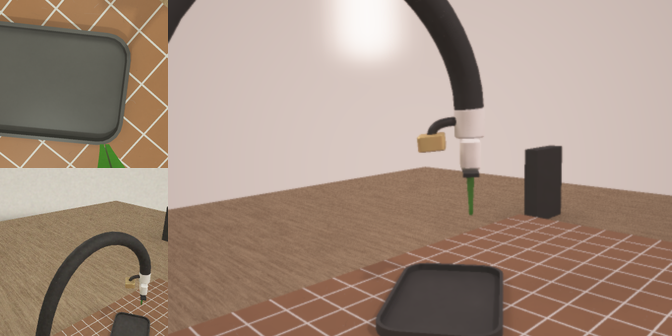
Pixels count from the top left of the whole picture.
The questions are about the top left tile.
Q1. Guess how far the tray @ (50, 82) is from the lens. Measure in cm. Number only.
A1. 20.9

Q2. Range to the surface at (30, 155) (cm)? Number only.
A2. 22.2

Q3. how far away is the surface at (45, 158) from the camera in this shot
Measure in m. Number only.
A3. 0.222

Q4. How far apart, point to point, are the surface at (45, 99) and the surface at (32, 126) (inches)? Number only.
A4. 1.8

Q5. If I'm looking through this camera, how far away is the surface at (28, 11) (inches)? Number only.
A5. 8.0

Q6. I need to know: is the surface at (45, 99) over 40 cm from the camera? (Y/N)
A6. N

